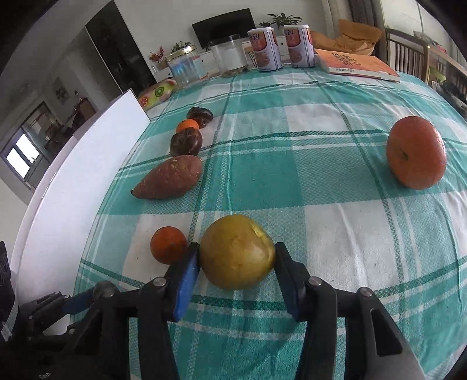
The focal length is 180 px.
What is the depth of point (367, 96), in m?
0.208
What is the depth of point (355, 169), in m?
0.146
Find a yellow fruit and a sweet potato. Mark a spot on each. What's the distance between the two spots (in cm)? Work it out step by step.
Yellow fruit: pixel (237, 253), depth ≈ 9.3 cm
Sweet potato: pixel (172, 178), depth ≈ 16.4 cm
Offset in the image plane ≈ 7.9 cm
Depth offset = 16.4 − 9.3 = 7.1 cm
Distance = √(offset in the image plane² + depth offset²) = √(7.9² + 7.1²) = 10.6 cm
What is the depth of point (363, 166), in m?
0.145
